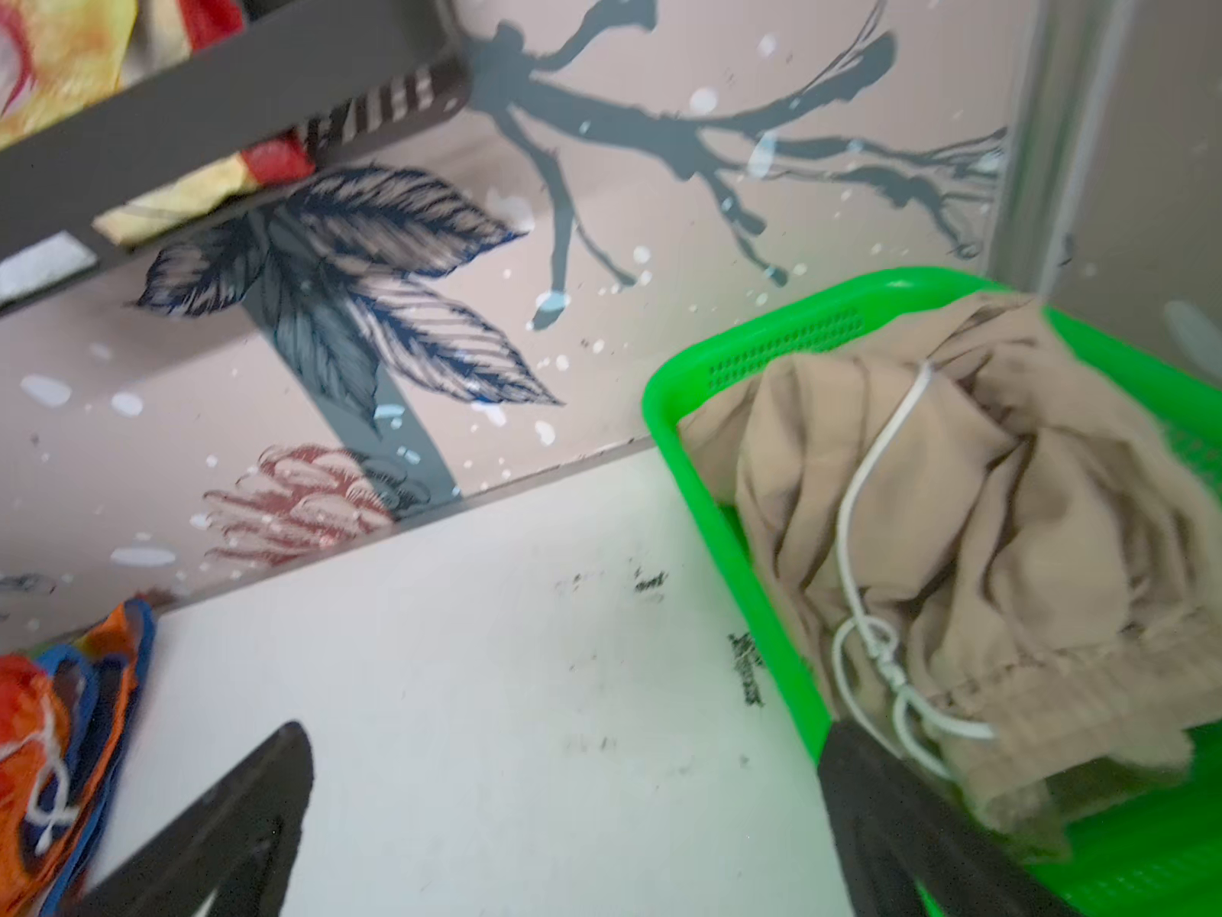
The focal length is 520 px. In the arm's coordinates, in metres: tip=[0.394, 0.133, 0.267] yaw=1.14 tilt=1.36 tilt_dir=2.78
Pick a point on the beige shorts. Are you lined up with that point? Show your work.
Beige shorts: at (989, 539)
Going straight down, the gripper lands: below the picture
Error right in the picture ~ 0.184 m
Error up in the picture ~ 0.142 m
Picture right, in the arm's axes = (cos(yaw), sin(yaw)) = (cos(1.14), sin(1.14)) = (0.418, 0.909)
Picture up, in the arm's axes = (-sin(yaw), cos(yaw)) = (-0.909, 0.418)
Move = error right * picture right + error up * picture up = 0.184 * (0.418, 0.909) + 0.142 * (-0.909, 0.418) = (-0.052, 0.227) m
Goal = tip + move = (0.394, 0.133) + (-0.052, 0.227) = (0.342, 0.360) m
Length of the move = sqrt((-0.052)**2 + 0.227**2) = 0.233 m
Lined up (within 0.02 m)? 0.233 >= 0.02, so no
